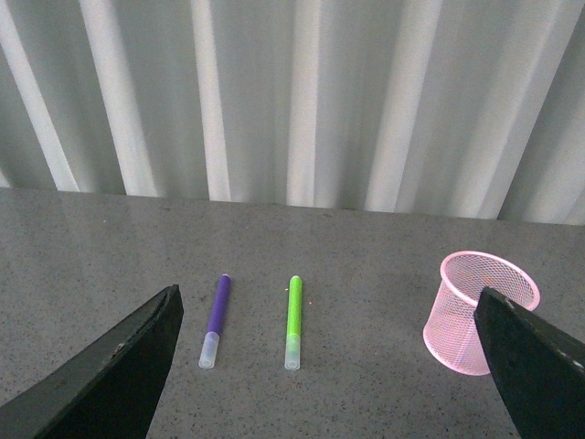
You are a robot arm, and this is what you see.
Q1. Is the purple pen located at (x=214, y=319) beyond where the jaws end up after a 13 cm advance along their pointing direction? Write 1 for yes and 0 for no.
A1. 1

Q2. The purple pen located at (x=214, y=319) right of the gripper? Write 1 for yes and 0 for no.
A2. 0

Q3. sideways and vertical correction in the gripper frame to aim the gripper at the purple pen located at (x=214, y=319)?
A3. 9.9 cm left, 23.6 cm down

